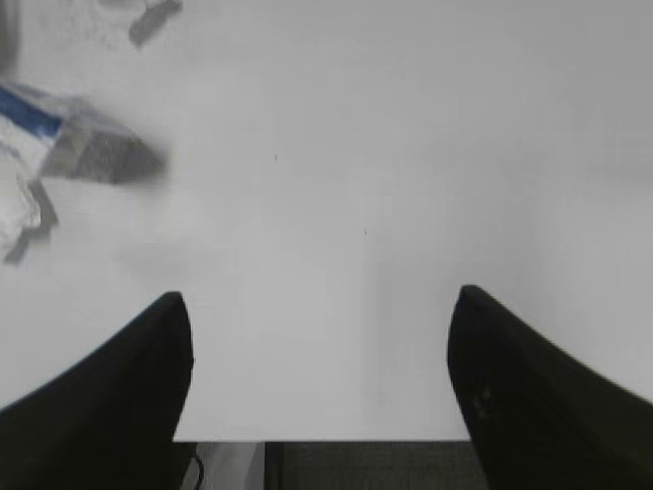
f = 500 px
Give the depth of the point at (97, 136) relative to the camera. Report lengths in cm.
About 29.4 cm.
Let me know the depth of the point at (626, 104). Report lengths in cm.
About 37.0 cm.
how far apart the point at (446, 217) and the point at (566, 442)
Report lengths in cm.
About 31.0 cm.
Judging from the image, how far is the point at (442, 203) from the point at (466, 254) (cm)?
About 4.2 cm.
I'm trying to tell which is farther from the camera, the point at (566, 442) or the point at (446, 217).
The point at (446, 217).
